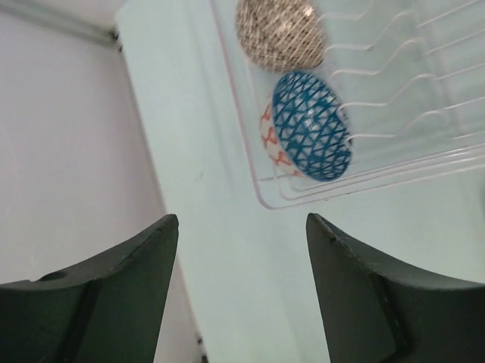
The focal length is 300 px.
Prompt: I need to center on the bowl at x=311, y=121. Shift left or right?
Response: right

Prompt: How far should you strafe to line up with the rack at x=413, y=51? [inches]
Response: right: 7.5

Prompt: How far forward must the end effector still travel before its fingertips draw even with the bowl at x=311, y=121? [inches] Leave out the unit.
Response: 5.9

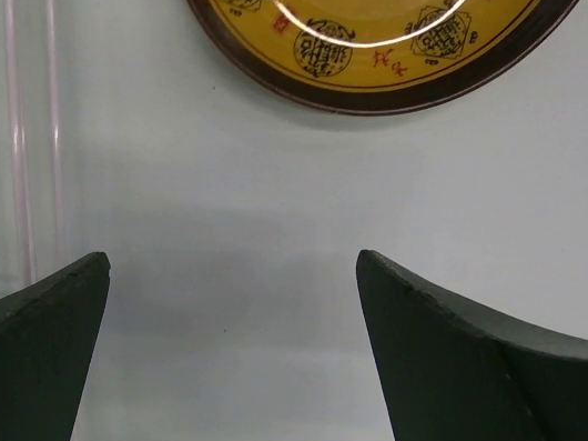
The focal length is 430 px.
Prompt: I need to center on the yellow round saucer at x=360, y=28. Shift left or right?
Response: right

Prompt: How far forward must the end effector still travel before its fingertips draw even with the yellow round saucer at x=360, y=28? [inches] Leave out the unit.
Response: 3.3

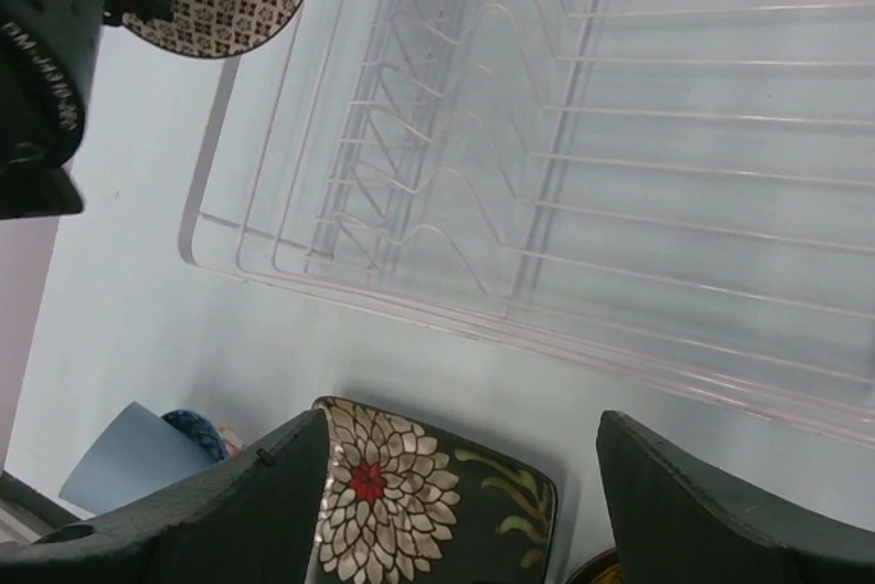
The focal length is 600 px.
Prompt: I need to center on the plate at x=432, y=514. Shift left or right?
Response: left

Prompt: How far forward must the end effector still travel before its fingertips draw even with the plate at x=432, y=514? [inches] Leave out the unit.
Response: 2.9

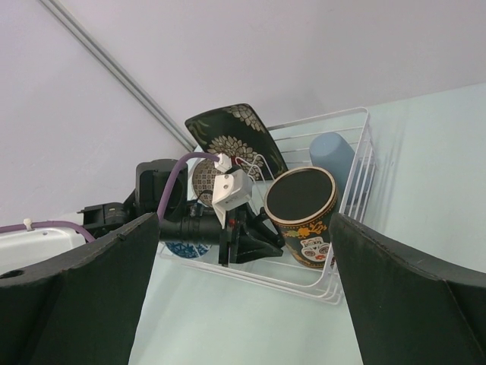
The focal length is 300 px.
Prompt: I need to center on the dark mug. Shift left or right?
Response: right

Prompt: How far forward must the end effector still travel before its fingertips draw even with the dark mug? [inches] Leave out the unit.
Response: 6.1

